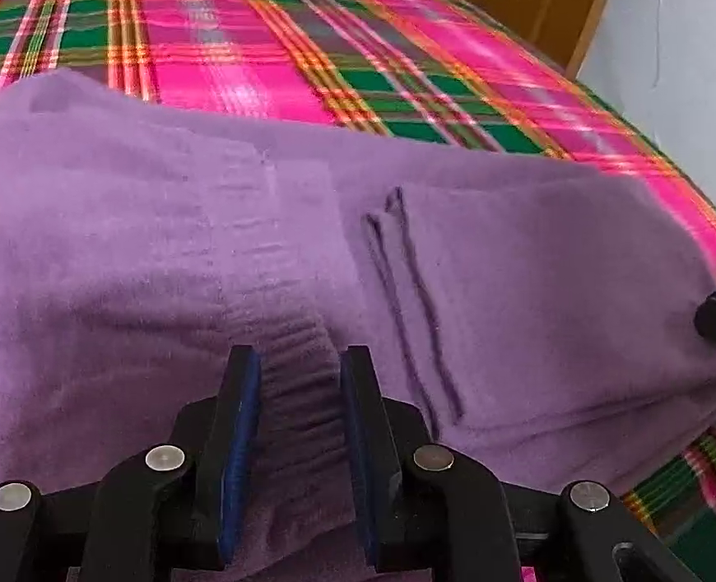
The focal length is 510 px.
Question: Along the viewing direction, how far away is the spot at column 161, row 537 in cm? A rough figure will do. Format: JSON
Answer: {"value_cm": 7}

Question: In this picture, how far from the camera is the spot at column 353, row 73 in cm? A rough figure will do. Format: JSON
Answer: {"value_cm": 34}

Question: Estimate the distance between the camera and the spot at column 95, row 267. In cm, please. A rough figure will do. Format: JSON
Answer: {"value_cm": 13}

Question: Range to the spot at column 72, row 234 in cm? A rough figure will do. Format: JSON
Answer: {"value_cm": 14}

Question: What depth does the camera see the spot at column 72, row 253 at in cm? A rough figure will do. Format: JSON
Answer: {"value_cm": 13}

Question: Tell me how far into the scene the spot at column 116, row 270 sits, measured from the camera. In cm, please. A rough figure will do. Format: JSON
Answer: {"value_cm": 14}

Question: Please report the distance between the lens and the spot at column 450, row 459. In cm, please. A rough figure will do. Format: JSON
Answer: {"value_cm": 8}

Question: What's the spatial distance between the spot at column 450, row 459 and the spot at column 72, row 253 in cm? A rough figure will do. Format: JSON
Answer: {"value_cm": 12}

